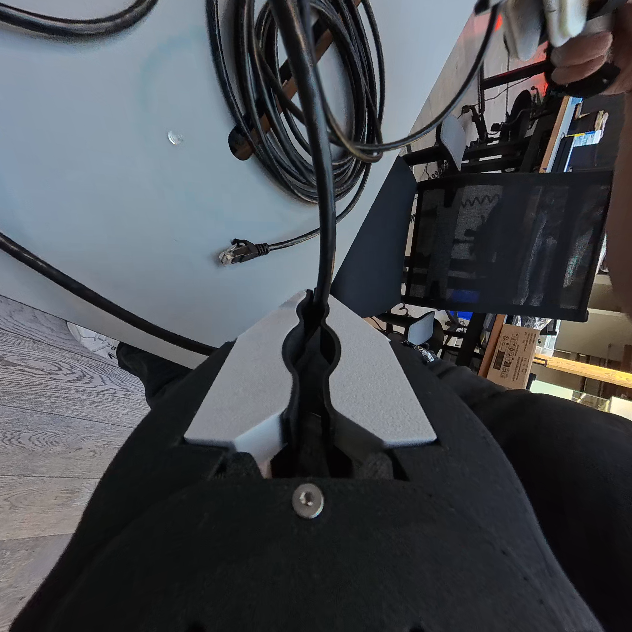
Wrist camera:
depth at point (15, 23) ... 11.3 centimeters
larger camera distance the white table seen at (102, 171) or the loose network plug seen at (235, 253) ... The loose network plug
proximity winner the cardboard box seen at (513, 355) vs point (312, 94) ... Point (312, 94)
